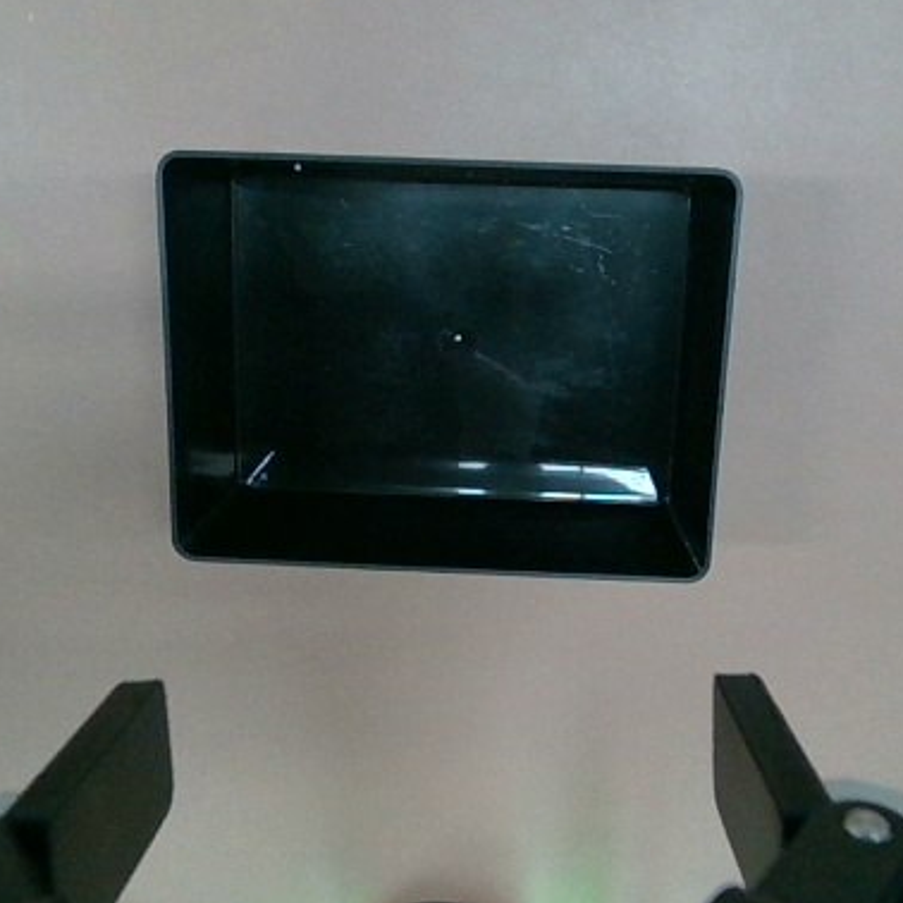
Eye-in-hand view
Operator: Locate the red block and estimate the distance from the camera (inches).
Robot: I'd need a view that shows the red block, and this one doesn't.
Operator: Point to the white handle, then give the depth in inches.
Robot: This image doesn't seem to have a white handle in it.
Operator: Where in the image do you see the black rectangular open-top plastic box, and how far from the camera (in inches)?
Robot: column 204, row 352, 22.1in
